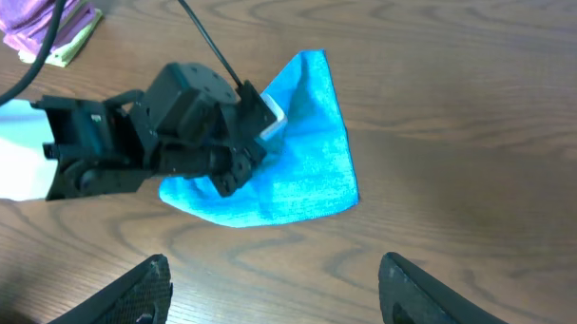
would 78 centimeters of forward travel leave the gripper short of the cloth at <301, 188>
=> no
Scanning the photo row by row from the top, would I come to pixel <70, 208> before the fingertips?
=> yes
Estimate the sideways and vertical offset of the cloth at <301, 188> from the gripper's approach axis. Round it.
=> 4 centimeters to the right, then 15 centimeters down
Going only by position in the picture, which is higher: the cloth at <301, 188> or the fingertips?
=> the cloth at <301, 188>
